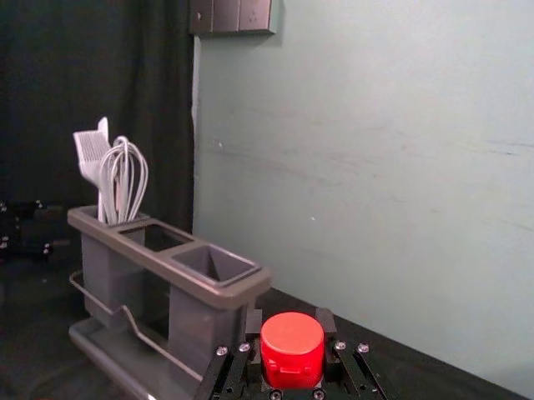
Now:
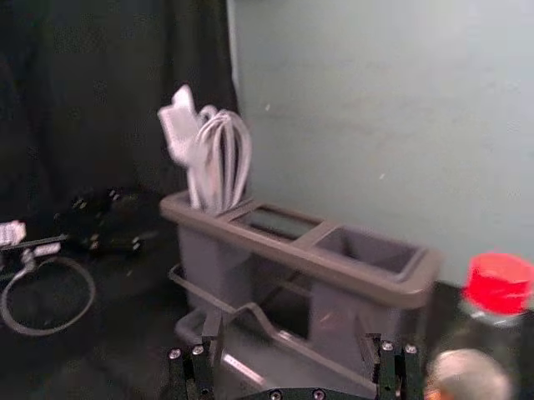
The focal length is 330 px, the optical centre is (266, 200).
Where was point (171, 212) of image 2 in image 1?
[75, 219]
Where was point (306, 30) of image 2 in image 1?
[258, 81]
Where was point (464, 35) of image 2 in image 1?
[382, 104]
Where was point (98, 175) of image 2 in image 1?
[44, 187]
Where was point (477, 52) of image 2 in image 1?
[392, 120]
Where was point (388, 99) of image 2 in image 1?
[322, 150]
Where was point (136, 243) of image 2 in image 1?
[45, 249]
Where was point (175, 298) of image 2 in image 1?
[81, 307]
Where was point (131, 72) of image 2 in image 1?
[93, 96]
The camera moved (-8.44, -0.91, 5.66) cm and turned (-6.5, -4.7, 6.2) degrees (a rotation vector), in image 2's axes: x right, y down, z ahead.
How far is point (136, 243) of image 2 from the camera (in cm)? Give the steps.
In image 1: (45, 249)
Lens distortion: small
With the camera's turn undone = (45, 249) rotated by (6.5, 4.7, -6.2) degrees = (89, 230)
Disparity in x = 89 − 136 = -47 px
Pixels from centre = 89 − 266 = -177 px
Depth = (focal length × move right − pixels from centre × move ahead) / disparity = (330 × (-8.44) − (-177) × 5.66) / (-47) = (-2785.2 − (-1001.82)) / (-47) = -1783.38 / (-47) = 37.9 cm
